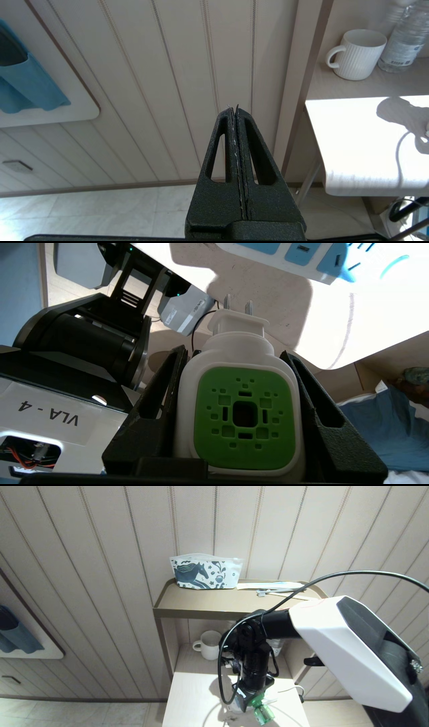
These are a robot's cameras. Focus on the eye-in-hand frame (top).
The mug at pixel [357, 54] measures 8.9 cm across.
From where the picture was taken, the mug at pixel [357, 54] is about 46.5 cm away.
